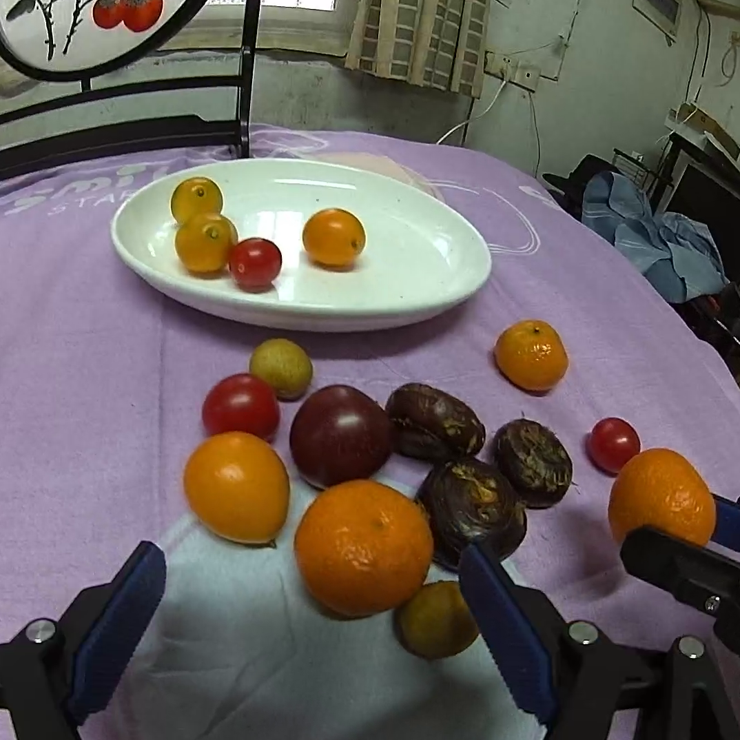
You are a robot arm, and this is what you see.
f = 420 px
Would a 2.3 cm slot accommodate the orange fruit at (362,539) widthwise? Reply YES or NO.
=> NO
Camera distance of the orange fruit at (362,539)?
=> The orange fruit at (362,539) sits about 12.0 cm away.
Which lies at a shorter distance from the camera: the white oval plate at (423,262) or the cherry tomato at (243,402)?
=> The cherry tomato is closest.
